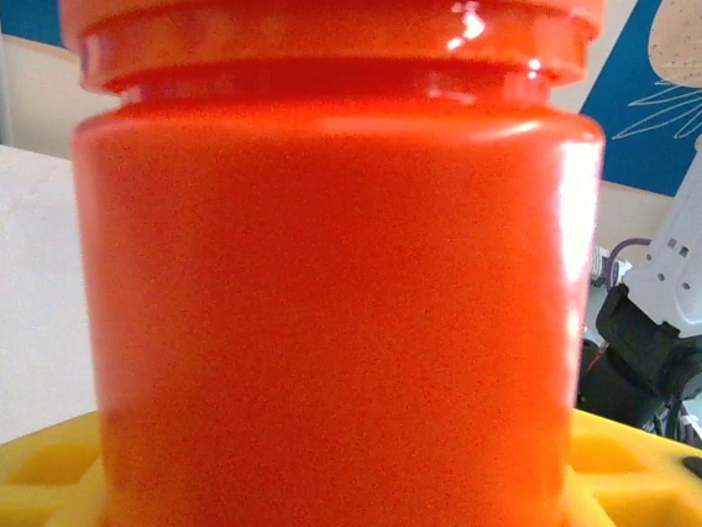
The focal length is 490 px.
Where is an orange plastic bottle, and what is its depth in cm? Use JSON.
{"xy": [336, 192], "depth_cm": 4.5}
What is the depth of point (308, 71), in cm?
4.7
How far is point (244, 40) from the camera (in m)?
0.046
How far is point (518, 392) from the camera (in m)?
0.052
